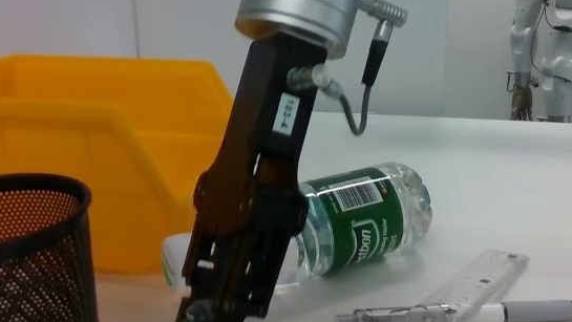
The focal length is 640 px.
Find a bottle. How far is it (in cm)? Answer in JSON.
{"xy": [359, 223], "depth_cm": 39.9}
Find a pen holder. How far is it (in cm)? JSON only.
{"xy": [28, 265], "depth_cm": 25.8}
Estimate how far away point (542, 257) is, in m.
0.44
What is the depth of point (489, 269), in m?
0.41
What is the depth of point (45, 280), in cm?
26.5
